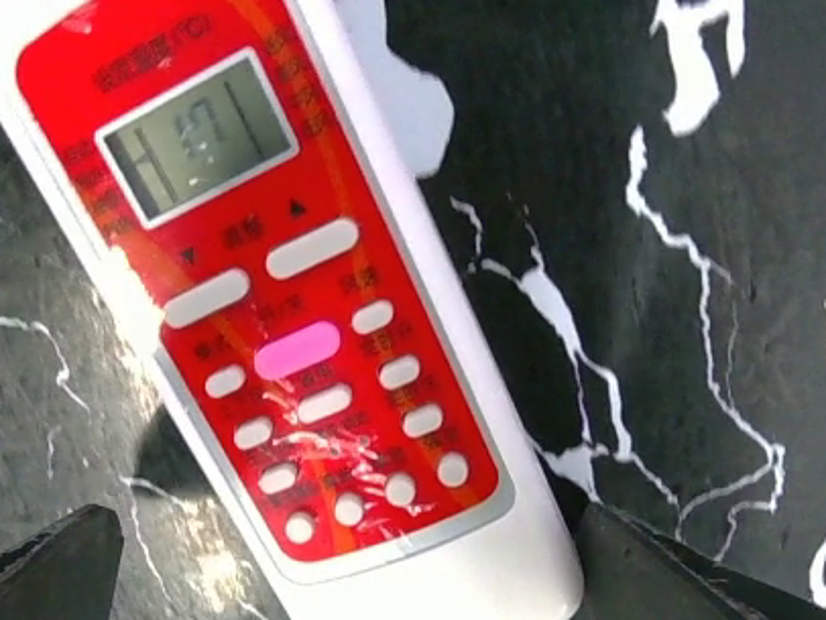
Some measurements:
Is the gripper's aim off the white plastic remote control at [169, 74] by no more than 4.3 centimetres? Nope
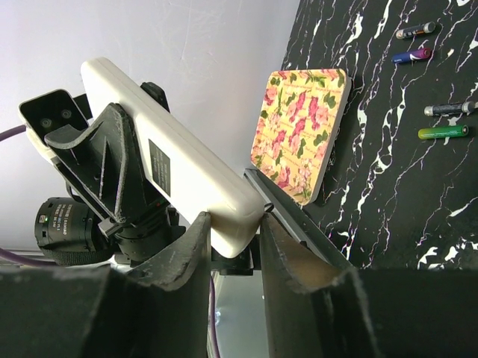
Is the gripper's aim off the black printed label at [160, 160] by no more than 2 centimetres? Nope
